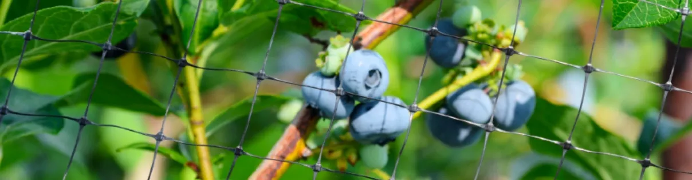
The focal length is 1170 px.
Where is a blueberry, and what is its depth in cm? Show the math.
Position in the image: (378, 122)
Edge pixels: (349, 130), (409, 112)
Size in pixels = √((409 − 349)² + (130 − 112)²) = 63 px
Real size ≈ 1.6 cm
Distance = focal length × real size / size in pixels = 1170 × 1.6 / 63 = 29.7 cm
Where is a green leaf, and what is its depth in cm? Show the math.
Position in the image: (112, 94)
Edge pixels: (73, 86), (175, 111)
Size in pixels = √((175 − 73)² + (111 − 86)²) = 105 px
Real size ≈ 3.1 cm
Distance = focal length × real size / size in pixels = 1170 × 3.1 / 105 = 34.5 cm
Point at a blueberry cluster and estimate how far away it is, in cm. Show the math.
Position in the image: (480, 91)
Edge pixels: (466, 7), (479, 138)
Size in pixels = √((479 − 466)² + (138 − 7)²) = 132 px
Real size ≈ 3.6 cm
Distance = focal length × real size / size in pixels = 1170 × 3.6 / 132 = 31.9 cm
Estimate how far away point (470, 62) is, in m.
0.315
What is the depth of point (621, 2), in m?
0.292
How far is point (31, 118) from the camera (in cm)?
32.4
